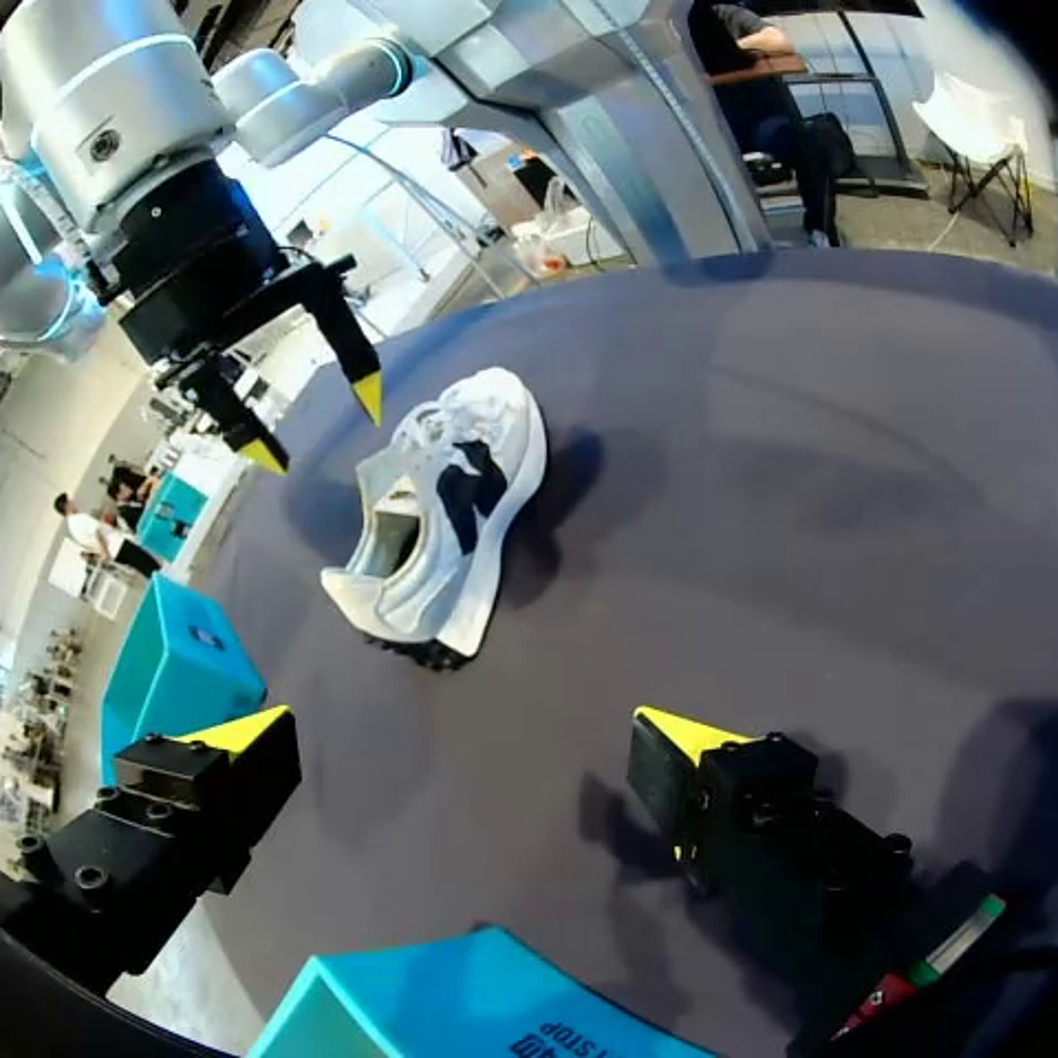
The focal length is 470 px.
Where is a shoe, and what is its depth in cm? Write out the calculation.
Position in the image: (461, 463)
Opposite edges: (357, 477), (506, 532)
Size in the image = √((506 - 357)² + (532 - 477)²) = 159 px
Real size ≈ 13.1 cm
Depth = focal length · real size / size in the image = 470 · 13.1 / 159 = 38.7 cm
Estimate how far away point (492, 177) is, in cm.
227.8
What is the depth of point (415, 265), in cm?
302.3
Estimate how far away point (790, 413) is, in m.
0.27
